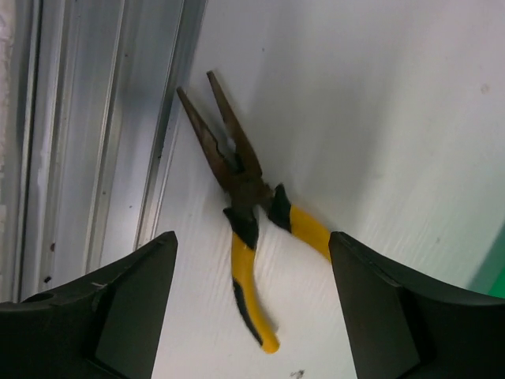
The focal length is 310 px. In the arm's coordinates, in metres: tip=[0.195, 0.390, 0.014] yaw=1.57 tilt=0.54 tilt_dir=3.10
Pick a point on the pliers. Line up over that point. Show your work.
Pliers: pixel (241, 181)
Where the gripper would land: (251, 226)
Error right in the picture ≈ -0.005 m
Error up in the picture ≈ 0.025 m
Picture right, in the arm's axes = (cos(yaw), sin(yaw)) = (cos(1.57), sin(1.57)) = (0.001, 1.000)
Picture up, in the arm's axes = (-sin(yaw), cos(yaw)) = (-1.000, 0.001)
Move = error right · picture right + error up · picture up = -0.005 · (0.001, 1.000) + 0.025 · (-1.000, 0.001) = (-0.025, -0.005) m
Target = tip + move = (0.195, 0.390) + (-0.025, -0.005) = (0.170, 0.385) m
Length of the move = √((-0.025)² + (-0.005)²) = 0.025 m
Lined up already (within 0.02 m)? 0.025 ≥ 0.02, so no
